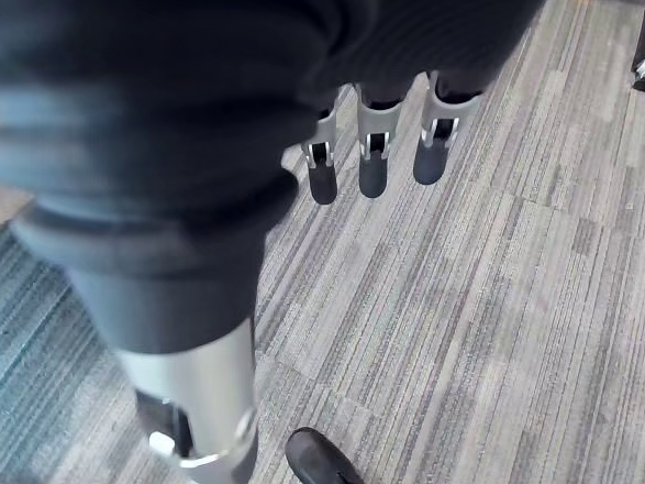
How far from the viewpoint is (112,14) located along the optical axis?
43 mm

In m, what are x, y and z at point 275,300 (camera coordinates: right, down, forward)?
(-0.085, 0.106, 0.614)

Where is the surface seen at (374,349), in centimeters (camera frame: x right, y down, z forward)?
(8.5, 17.7, 57.1)

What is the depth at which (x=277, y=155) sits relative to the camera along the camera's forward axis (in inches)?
2.65

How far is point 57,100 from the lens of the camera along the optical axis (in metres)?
0.05

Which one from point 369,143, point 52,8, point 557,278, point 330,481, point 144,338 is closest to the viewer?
point 52,8

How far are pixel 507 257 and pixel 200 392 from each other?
66.1cm

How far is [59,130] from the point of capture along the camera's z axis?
0.05m

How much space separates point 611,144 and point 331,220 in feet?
1.87

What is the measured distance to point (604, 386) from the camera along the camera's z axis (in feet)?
1.78

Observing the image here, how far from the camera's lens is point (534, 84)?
801 mm

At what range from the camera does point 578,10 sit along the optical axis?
2.935ft

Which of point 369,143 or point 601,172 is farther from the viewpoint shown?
point 601,172

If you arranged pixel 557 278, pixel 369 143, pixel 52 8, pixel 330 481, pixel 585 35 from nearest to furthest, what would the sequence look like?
pixel 52 8, pixel 369 143, pixel 330 481, pixel 557 278, pixel 585 35

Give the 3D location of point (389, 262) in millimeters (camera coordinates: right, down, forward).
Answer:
(121, 37, 636)

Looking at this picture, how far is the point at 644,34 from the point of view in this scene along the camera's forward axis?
2.776 feet

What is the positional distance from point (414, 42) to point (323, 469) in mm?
546

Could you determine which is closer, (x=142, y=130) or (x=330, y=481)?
(x=142, y=130)

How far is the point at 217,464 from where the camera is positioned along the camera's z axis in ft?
0.26

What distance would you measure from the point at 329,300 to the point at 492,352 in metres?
0.27

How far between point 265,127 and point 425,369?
569mm

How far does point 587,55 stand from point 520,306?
2.081 ft

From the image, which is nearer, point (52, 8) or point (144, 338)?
point (52, 8)
